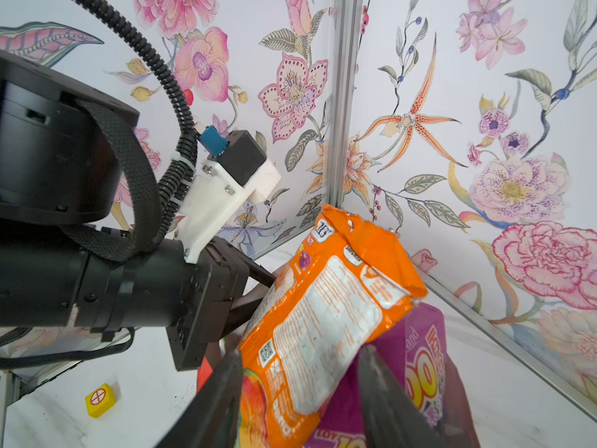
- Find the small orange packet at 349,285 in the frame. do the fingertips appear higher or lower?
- In the frame, the fingertips appear lower than the small orange packet at 349,285.
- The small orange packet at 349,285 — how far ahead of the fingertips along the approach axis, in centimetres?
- It's 5.0 centimeters.
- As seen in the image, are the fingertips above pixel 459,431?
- Yes.
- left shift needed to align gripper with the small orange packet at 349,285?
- No.
